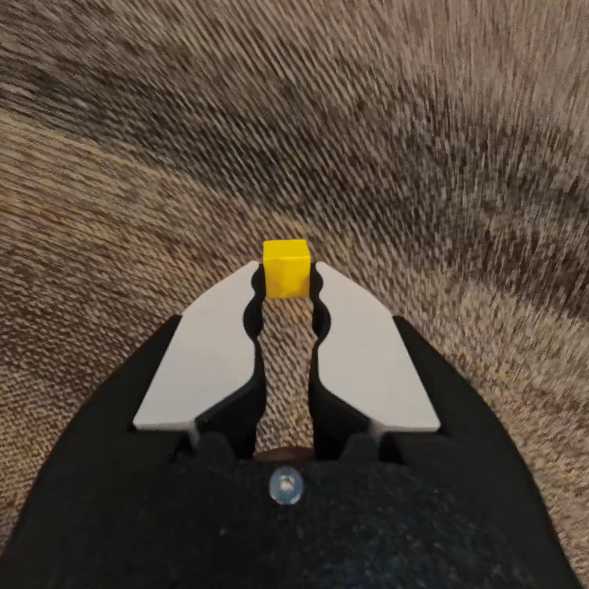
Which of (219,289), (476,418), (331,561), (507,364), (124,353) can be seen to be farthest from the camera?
(124,353)

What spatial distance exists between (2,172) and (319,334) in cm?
38.3

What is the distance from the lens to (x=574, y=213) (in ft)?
0.816

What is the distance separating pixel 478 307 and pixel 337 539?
272 mm

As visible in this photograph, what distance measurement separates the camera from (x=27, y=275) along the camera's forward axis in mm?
292

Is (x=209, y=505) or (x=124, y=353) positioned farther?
(x=124, y=353)

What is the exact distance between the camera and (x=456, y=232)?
0.843 ft

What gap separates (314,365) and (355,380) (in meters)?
0.011

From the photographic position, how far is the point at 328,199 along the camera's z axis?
26.2cm

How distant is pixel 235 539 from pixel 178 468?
16mm

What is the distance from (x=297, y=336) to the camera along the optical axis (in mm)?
278

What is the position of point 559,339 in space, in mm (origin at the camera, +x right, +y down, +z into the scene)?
(237, 40, 259)

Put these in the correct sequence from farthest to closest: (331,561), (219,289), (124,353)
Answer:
(124,353)
(219,289)
(331,561)

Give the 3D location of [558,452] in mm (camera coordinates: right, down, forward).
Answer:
(242, 145, 268)

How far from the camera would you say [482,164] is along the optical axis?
0.818ft

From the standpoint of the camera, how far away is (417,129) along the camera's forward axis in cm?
25.0

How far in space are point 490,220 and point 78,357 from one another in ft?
1.394

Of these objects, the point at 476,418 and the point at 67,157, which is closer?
the point at 476,418

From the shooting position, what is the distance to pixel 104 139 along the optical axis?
272 mm

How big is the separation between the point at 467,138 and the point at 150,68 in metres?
0.298

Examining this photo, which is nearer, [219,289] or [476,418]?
[476,418]

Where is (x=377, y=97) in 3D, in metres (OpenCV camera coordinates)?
(0.074, -0.175, 0.249)
